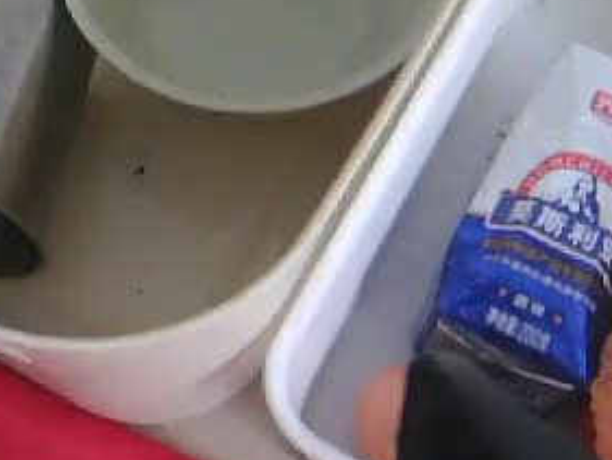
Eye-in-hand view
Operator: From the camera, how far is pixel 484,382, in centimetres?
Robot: 11.4 centimetres, roughly.
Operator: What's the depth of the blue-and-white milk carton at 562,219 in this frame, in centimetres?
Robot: Looks like 31.7 centimetres.
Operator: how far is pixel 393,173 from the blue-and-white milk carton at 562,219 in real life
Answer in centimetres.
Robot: I get 5.9 centimetres.
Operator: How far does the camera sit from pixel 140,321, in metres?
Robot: It's roughly 0.351 metres from the lens.
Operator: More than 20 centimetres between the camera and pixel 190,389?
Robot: Yes
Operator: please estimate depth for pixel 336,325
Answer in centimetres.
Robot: Its depth is about 33.2 centimetres.
